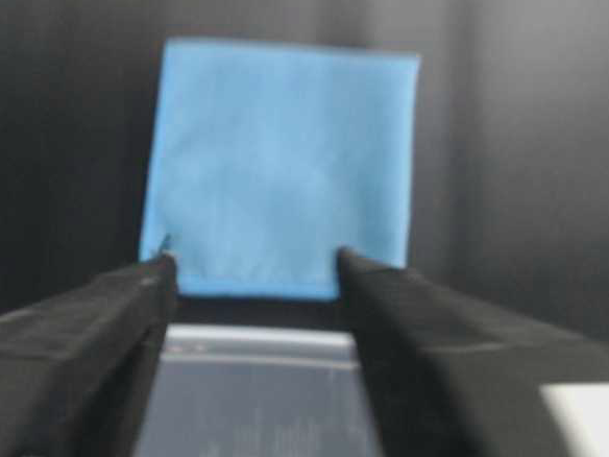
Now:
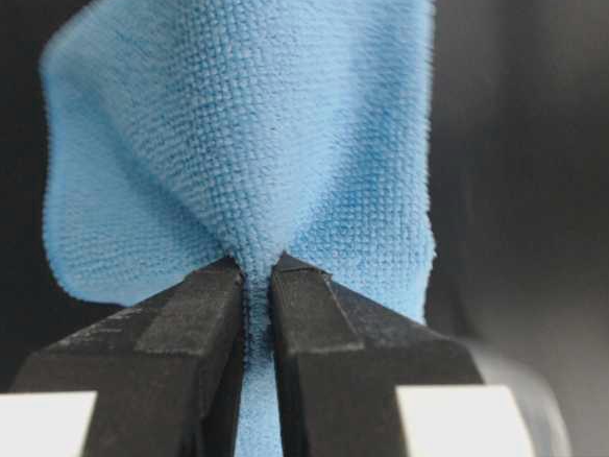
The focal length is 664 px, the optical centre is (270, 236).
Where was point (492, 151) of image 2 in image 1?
[446, 203]
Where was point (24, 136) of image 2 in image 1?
[57, 130]
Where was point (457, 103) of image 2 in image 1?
[421, 160]
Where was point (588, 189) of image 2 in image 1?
[523, 245]
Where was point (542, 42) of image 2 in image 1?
[492, 124]
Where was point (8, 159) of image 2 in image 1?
[38, 146]
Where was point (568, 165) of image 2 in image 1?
[508, 223]
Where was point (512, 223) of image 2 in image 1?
[458, 264]
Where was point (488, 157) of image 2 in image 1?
[443, 206]
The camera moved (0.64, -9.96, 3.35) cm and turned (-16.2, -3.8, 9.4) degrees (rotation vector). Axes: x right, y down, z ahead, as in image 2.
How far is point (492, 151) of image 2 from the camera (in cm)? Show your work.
Same point in image 1: (446, 203)
Lens distortion: small
Without the rotation = (446, 203) rotated by (16.2, 3.8, -9.4) degrees = (482, -31)
Shift in y = -31 - 151 = -182 px
Pixels from centre = -31 - 236 = -267 px
Depth = (focal length * move down - pixels from centre * move ahead) / shift = (664 * (-9.96) - (-267) * 3.35) / (-182) = (-6613.44 - (-894.45)) / (-182) = -5718.99 / (-182) = 31.4 cm
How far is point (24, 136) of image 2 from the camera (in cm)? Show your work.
Same point in image 1: (57, 130)
Lens distortion: small
Without the rotation = (57, 130) rotated by (16.2, 3.8, -9.4) degrees = (58, -35)
Shift in y = -35 - 136 = -171 px
Pixels from centre = -35 - 236 = -271 px
Depth = (focal length * move down - pixels from centre * move ahead) / shift = (664 * (-9.96) - (-271) * 3.35) / (-171) = (-6613.44 - (-907.85)) / (-171) = -5705.59 / (-171) = 33.4 cm
